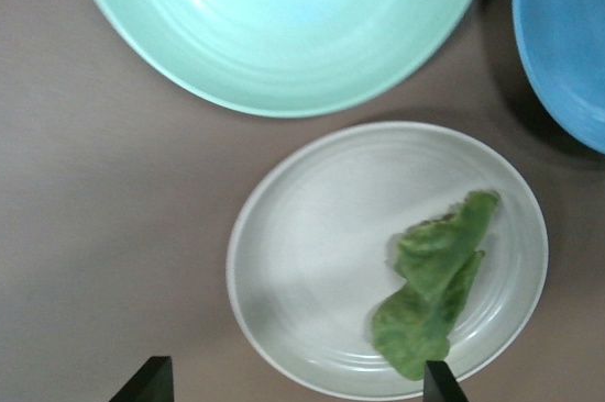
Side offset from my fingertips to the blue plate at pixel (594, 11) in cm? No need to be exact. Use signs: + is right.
+16
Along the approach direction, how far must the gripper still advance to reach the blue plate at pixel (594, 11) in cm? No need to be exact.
8
